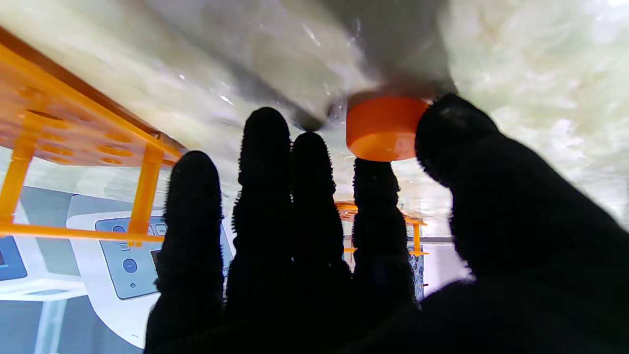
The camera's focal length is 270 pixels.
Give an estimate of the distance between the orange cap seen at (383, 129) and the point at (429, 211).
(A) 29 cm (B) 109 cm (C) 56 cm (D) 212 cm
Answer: A
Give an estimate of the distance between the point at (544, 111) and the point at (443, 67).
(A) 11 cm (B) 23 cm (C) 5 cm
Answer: C
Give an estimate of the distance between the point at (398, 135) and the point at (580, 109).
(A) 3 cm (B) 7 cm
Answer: B
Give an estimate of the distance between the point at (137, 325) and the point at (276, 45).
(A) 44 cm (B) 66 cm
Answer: B
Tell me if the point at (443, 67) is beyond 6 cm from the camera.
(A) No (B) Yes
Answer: B
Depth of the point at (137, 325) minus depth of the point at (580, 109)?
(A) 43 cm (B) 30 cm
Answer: A
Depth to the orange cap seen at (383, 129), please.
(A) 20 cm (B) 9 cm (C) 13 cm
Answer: B
